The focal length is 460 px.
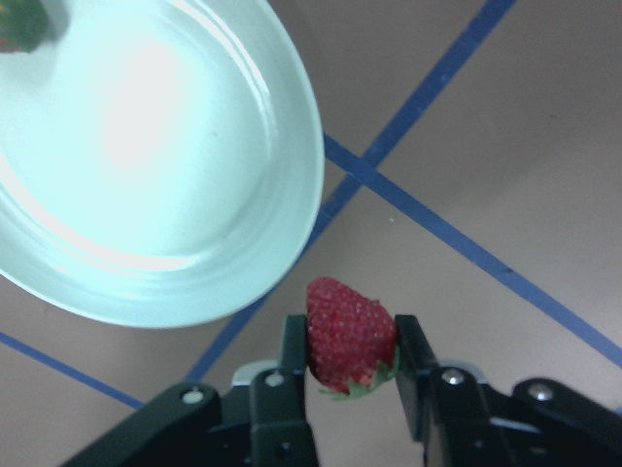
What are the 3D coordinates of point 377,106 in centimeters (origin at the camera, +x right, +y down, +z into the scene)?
(2.7, -5.8, 21.2)

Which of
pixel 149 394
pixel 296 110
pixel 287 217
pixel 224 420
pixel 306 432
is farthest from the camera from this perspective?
pixel 149 394

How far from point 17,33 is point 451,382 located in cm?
20.9

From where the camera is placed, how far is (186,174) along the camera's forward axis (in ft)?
0.755

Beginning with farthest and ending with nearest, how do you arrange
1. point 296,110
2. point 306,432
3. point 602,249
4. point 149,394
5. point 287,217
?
point 149,394, point 602,249, point 287,217, point 296,110, point 306,432

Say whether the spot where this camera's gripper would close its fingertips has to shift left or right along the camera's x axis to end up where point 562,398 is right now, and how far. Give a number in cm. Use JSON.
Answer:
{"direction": "right", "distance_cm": 4.3}

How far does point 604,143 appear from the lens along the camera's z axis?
21.3cm

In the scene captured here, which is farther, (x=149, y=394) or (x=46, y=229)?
(x=149, y=394)

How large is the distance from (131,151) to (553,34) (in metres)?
0.200

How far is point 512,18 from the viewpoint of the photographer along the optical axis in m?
0.190

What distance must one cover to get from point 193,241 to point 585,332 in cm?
23.3

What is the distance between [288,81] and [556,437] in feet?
0.511

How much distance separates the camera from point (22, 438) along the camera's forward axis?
360mm

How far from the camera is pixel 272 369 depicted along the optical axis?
11.7 centimetres

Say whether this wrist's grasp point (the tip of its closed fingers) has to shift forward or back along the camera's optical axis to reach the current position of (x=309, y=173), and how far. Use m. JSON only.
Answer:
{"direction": "forward", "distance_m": 0.045}

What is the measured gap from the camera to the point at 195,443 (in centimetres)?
10.0

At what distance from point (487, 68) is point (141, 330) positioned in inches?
9.84

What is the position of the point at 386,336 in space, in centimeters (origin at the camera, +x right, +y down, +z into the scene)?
(2.1, 3.3, 14.3)

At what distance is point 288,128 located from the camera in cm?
20.4

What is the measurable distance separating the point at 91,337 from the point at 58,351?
3.1 cm

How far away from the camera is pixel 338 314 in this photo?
5.80 inches

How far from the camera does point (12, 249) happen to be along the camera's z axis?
24.3 cm

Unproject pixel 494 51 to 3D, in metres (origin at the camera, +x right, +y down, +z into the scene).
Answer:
(0.076, -0.078, 0.197)

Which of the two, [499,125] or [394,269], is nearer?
[499,125]

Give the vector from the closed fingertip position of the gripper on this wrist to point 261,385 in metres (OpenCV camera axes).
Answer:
(-0.025, -0.002, -0.051)

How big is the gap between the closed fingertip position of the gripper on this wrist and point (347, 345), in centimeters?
2.0

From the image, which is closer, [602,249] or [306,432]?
[306,432]
